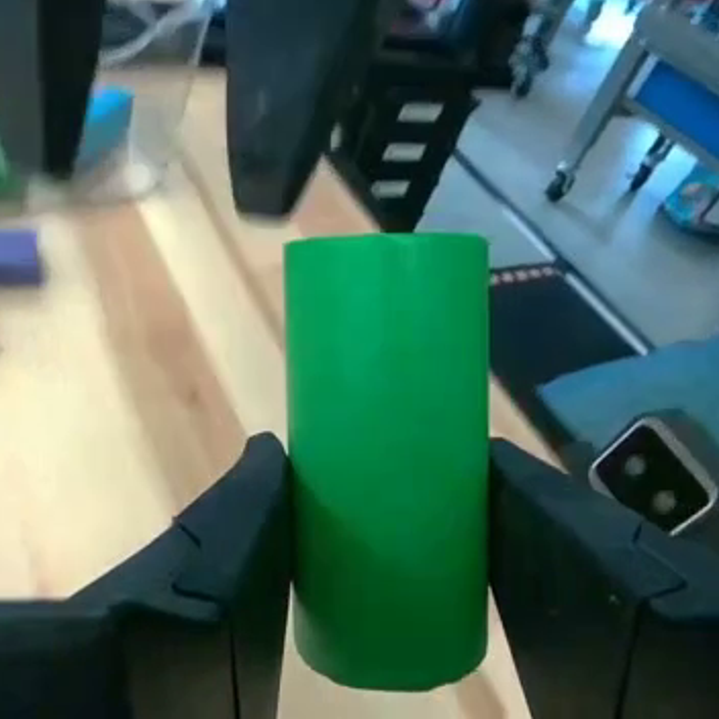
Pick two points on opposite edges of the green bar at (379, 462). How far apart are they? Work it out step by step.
Actual size: about 2.6 cm
Endpoints: (293, 462), (487, 462)
Size in pixels = 487 - 293 = 194 px
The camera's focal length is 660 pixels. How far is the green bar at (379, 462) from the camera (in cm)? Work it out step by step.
Distance from the camera = focal length * actual size / size in pixels = 660 * 2.6 / 194 = 8.8 cm
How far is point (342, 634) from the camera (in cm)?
8.7
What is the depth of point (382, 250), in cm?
8.2
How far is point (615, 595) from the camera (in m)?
0.062
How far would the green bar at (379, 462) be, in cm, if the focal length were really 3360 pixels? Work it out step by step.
Distance from the camera = focal length * actual size / size in pixels = 3360 * 2.6 / 194 = 45.0 cm
